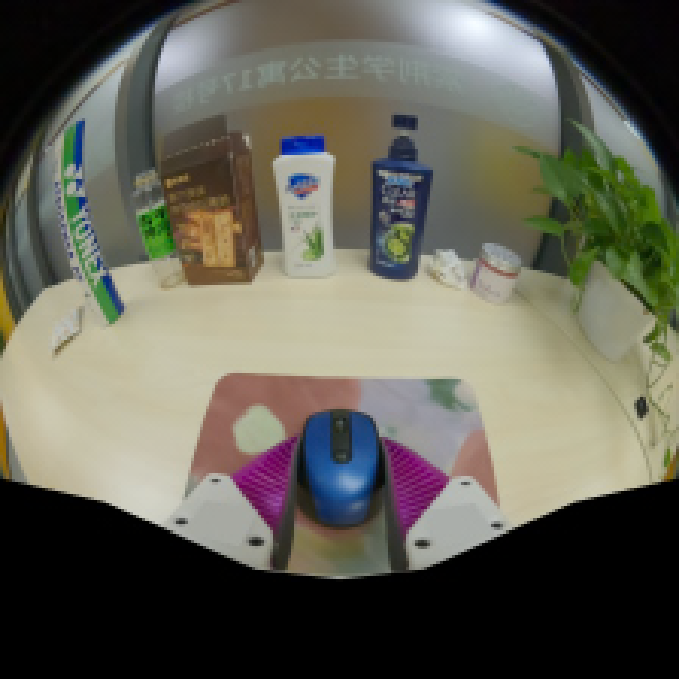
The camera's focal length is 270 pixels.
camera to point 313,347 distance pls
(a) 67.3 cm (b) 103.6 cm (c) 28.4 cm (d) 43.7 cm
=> c
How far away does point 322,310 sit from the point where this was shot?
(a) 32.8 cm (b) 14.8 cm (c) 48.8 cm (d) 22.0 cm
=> a
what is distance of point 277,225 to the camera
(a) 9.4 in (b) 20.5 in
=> b
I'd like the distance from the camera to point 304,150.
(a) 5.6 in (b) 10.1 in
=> b
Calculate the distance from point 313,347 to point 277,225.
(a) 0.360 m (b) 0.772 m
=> a
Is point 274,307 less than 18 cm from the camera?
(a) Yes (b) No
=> b
